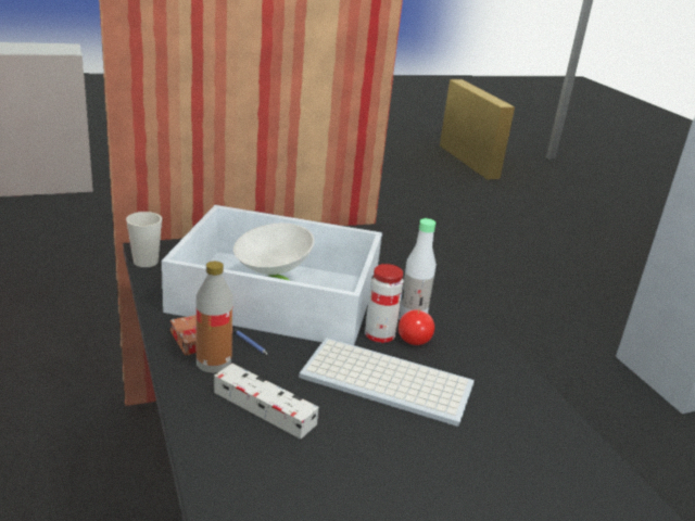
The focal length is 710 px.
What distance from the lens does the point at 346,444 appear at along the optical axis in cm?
116.7

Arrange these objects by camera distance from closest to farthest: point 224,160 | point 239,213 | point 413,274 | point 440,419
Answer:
1. point 440,419
2. point 413,274
3. point 239,213
4. point 224,160

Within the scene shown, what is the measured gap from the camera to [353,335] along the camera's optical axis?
55.21 inches

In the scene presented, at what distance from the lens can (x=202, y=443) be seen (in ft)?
3.73

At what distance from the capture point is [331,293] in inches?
53.90

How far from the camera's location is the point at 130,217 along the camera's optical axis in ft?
5.28

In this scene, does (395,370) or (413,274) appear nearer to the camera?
(395,370)

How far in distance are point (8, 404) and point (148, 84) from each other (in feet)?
3.42

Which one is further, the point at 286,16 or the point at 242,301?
the point at 286,16

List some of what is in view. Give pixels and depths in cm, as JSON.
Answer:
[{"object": "bottle", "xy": [419, 271], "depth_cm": 144.6}, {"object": "cup", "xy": [144, 238], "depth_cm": 158.2}, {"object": "box", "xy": [266, 401], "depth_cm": 118.5}, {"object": "keyboard", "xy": [389, 381], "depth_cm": 130.2}]

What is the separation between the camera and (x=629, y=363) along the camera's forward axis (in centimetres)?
251.2

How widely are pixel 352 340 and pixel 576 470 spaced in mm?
477

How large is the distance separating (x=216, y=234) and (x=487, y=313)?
1403mm

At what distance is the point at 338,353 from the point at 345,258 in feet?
1.14

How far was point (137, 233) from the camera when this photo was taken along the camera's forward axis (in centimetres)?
157.5

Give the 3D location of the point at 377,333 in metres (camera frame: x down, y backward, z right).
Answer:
(0.147, -1.424, 0.060)

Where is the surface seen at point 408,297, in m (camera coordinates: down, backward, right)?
(0.078, -1.481, 0.128)

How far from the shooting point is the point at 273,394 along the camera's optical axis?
47.33 inches
